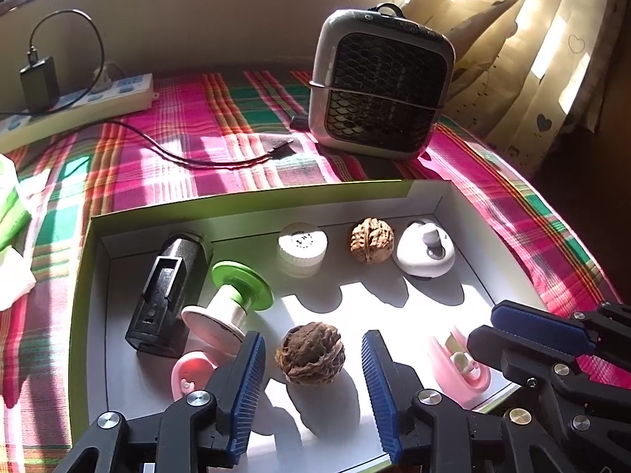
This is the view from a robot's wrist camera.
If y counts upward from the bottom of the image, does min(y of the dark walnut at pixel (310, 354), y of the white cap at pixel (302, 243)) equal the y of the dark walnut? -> Yes.
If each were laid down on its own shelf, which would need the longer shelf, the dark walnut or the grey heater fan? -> The grey heater fan.
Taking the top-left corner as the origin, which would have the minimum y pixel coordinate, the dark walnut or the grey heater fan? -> The grey heater fan.
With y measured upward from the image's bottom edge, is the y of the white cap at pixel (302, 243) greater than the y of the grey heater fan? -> No.
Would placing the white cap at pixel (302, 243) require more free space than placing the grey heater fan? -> No.
